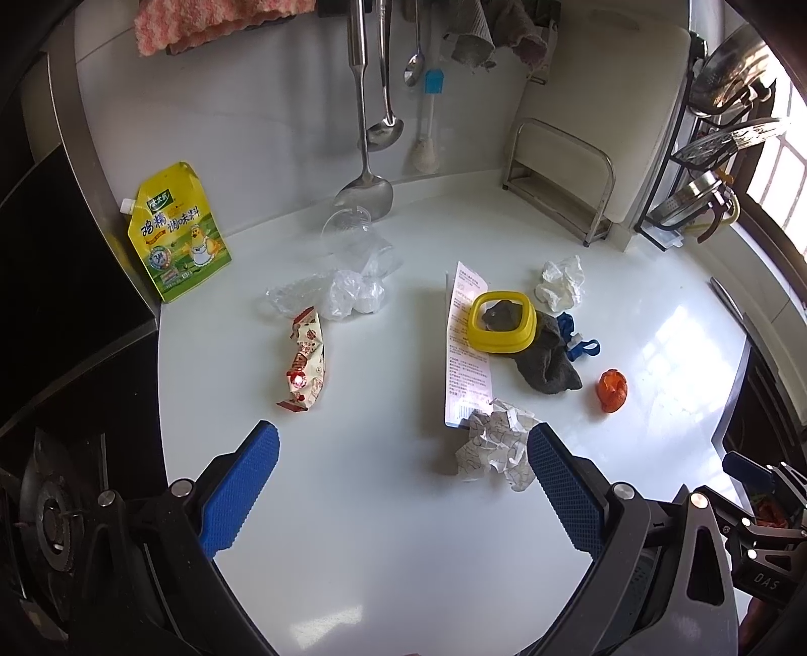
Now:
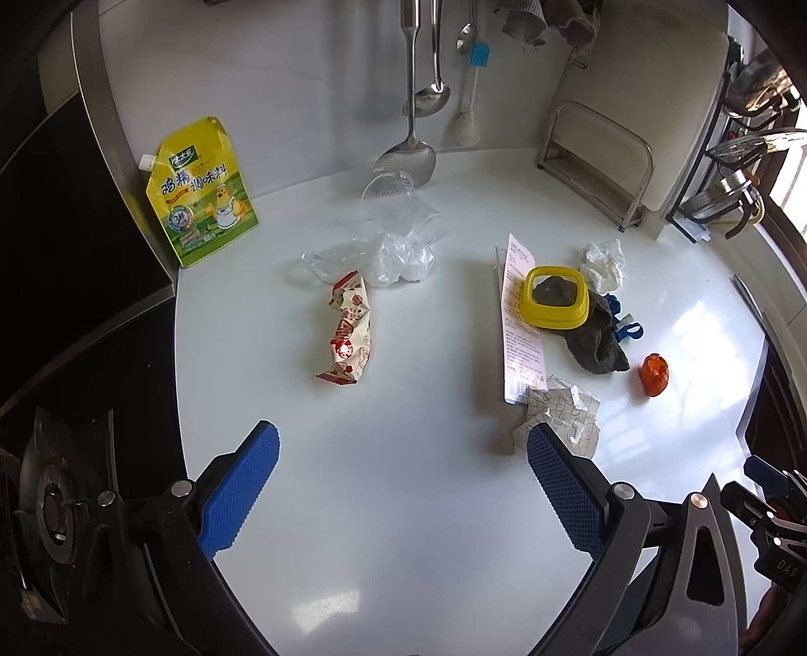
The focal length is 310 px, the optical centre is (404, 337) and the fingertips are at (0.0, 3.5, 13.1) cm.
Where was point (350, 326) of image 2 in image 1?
[304, 358]
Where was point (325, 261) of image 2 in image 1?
[288, 296]
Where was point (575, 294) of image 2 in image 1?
[520, 318]
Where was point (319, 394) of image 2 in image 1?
[278, 420]
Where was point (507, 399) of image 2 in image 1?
[448, 423]
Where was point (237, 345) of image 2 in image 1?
[210, 375]
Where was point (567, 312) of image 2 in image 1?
[512, 336]
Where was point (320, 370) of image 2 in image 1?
[280, 398]
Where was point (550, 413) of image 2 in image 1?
[487, 435]
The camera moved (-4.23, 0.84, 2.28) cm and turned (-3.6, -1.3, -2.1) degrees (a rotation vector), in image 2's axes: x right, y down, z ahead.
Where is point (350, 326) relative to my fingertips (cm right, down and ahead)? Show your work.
Match in image 1: (304, 358)
Lens distortion: too large to triangulate
Estimated depth ≈ 26.2 cm
Right of the camera = (x − centre x) × depth ÷ focal length = (350 − 404) × 26.2 ÷ 310 = -4.6 cm
Down from the camera = (y − centre y) × depth ÷ focal length = (326 − 337) × 26.2 ÷ 310 = -0.9 cm
From the fingertips = (right, down, depth) − fingertips = (-4.6, -0.9, 26.2) − (0.0, 3.5, 13.1) = (-4.6, -4.4, 13.1) cm
Between the fingers? no
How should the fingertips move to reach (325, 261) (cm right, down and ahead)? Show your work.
Match in image 1: (288, 296)
Lens distortion: too large to triangulate
Estimated depth ≈ 32.6 cm
Right of the camera ≈ -8.6 cm
Down from the camera ≈ -8.3 cm
From the fingertips = (right, down, depth) − fingertips = (-8.6, -8.3, 32.6) − (0.0, 3.5, 13.1) = (-8.6, -11.8, 19.5) cm
Between the fingers? no
